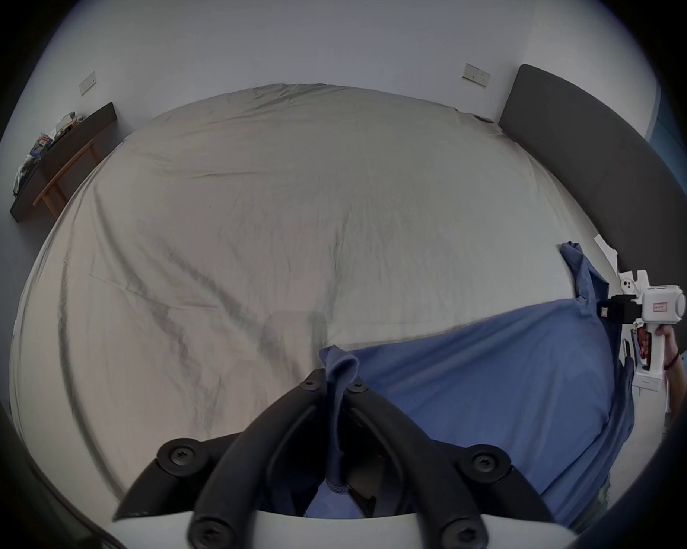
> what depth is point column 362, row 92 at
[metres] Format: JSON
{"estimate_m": 0.692}
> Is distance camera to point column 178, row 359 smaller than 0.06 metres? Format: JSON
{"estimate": false}
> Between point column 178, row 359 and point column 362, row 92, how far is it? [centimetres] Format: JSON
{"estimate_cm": 105.0}
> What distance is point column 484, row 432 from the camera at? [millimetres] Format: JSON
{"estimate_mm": 119}
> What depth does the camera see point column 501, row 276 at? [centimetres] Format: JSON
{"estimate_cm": 21.3}
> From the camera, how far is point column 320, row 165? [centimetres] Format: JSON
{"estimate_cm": 29.0}
